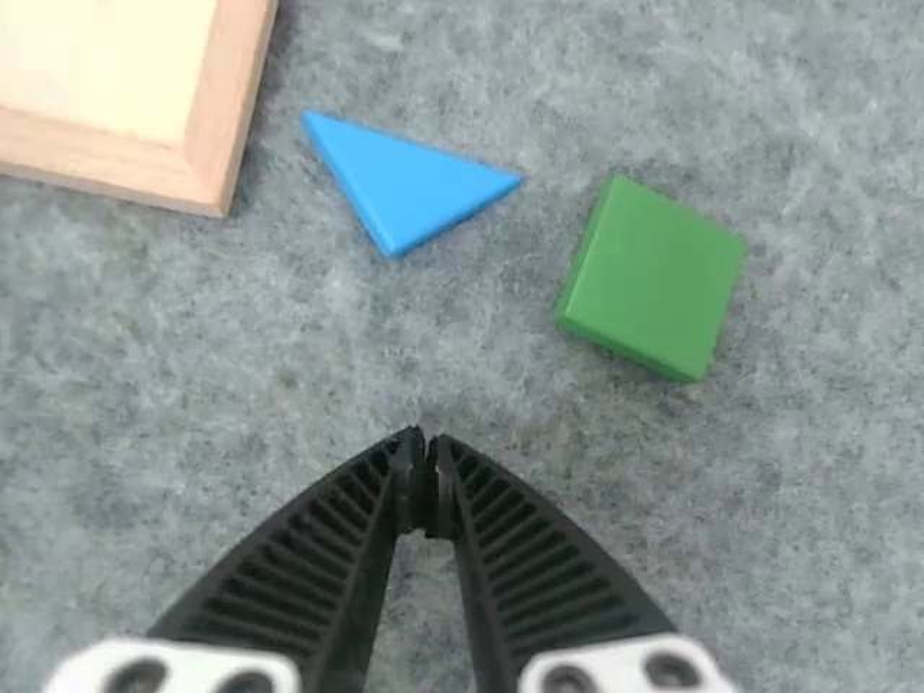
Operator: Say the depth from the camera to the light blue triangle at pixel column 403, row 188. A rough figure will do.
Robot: The distance between the lens and the light blue triangle at pixel column 403, row 188 is 14cm.
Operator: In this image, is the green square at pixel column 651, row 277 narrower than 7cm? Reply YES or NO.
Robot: YES
